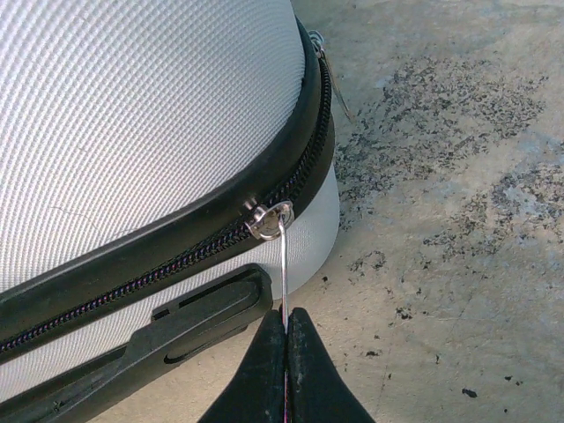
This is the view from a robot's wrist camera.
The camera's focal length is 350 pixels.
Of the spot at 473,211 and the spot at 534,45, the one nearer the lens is the spot at 473,211.
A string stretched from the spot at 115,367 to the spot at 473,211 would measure 18.8cm.
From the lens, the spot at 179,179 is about 8.2cm away.
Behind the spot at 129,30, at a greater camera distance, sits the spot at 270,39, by 2.0cm.
